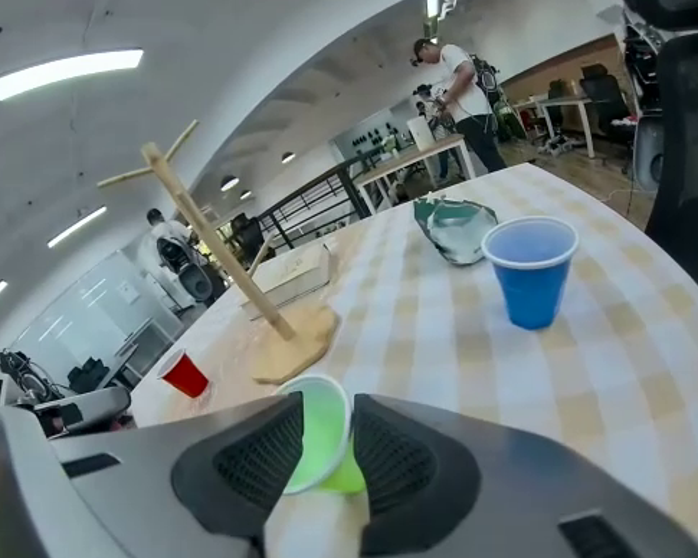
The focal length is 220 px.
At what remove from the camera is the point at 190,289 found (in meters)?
2.242

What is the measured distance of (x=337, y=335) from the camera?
0.928 feet

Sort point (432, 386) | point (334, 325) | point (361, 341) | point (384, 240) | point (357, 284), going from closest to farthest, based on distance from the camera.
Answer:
1. point (432, 386)
2. point (361, 341)
3. point (334, 325)
4. point (357, 284)
5. point (384, 240)

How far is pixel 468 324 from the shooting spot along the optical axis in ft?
0.658

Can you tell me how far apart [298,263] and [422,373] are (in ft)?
1.233

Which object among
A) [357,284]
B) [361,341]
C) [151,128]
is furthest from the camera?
[151,128]

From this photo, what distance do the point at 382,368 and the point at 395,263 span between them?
0.683 ft

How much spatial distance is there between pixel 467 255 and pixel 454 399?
7.02 inches

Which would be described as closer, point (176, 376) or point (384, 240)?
point (176, 376)

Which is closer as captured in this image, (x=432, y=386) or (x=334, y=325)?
(x=432, y=386)

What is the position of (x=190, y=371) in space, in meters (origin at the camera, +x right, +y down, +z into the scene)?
(-0.275, 0.163, 0.305)

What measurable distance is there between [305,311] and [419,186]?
3.918 meters

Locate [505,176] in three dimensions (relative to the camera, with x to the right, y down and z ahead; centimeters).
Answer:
(38.7, -25.2, 45.4)

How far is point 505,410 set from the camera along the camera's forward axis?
0.122 m

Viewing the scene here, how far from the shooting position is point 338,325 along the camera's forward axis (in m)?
0.302

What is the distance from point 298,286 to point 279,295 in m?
0.047

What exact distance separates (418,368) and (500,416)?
0.080 metres

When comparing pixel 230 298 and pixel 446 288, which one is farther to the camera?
pixel 230 298

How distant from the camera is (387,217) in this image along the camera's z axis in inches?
24.05

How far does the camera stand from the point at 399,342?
0.225 meters

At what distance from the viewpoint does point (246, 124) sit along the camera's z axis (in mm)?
2543

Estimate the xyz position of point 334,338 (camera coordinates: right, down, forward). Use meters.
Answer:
(-0.018, 0.079, 0.280)

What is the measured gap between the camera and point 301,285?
1.436 ft
